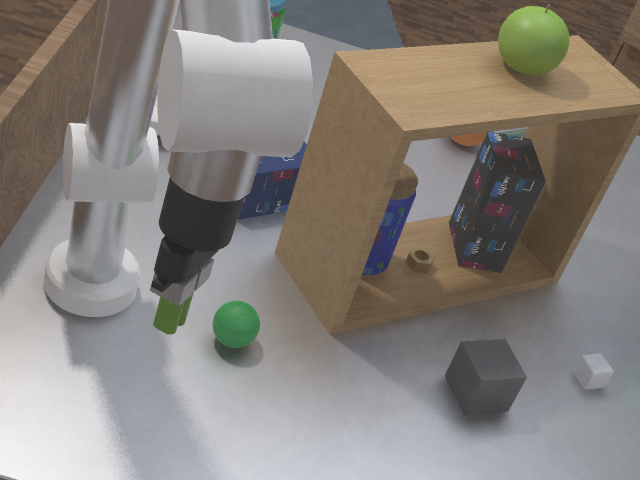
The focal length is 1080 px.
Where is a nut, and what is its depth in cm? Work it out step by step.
Pixel: (420, 259)
Endpoints: (408, 254), (431, 265)
Size in pixels = sqrt((431 - 408)**2 + (265 - 254)**2) = 25 px
Real size ~ 3.4 cm
Depth = focal length * real size / size in pixels = 1080 * 3.4 / 25 = 146.9 cm
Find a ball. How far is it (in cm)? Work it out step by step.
Pixel: (236, 324)
Endpoints: (213, 324), (259, 324)
Size in pixels = 259 - 213 = 46 px
Real size ~ 5.3 cm
Depth = focal length * real size / size in pixels = 1080 * 5.3 / 46 = 124.4 cm
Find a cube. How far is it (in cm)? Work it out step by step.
Pixel: (593, 371)
Endpoints: (578, 380), (606, 361)
Size in pixels = sqrt((606 - 578)**2 + (380 - 361)**2) = 34 px
Real size ~ 4.3 cm
Depth = focal length * real size / size in pixels = 1080 * 4.3 / 34 = 136.6 cm
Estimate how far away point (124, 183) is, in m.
1.141
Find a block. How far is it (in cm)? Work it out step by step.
Pixel: (485, 376)
Endpoints: (446, 379), (524, 374)
Size in pixels = sqrt((524 - 446)**2 + (379 - 374)**2) = 78 px
Real size ~ 9.7 cm
Depth = focal length * real size / size in pixels = 1080 * 9.7 / 78 = 134.3 cm
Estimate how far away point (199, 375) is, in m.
1.222
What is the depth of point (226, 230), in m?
0.801
